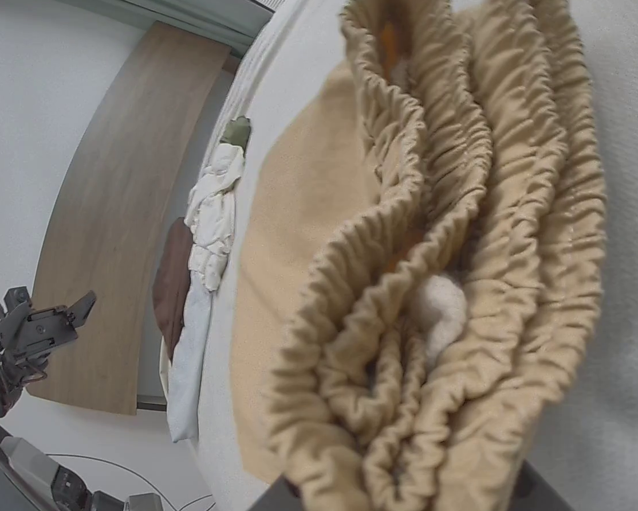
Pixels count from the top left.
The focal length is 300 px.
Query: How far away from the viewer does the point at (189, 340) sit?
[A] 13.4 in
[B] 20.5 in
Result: B
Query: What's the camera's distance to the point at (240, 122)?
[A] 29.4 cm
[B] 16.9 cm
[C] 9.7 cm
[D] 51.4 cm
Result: D
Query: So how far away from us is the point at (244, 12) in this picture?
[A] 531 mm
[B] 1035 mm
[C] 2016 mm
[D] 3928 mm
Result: B
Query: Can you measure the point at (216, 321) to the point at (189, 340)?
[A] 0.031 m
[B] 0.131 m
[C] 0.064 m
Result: B
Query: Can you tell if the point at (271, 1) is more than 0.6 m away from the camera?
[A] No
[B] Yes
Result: B
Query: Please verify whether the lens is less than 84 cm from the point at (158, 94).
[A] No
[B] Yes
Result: A
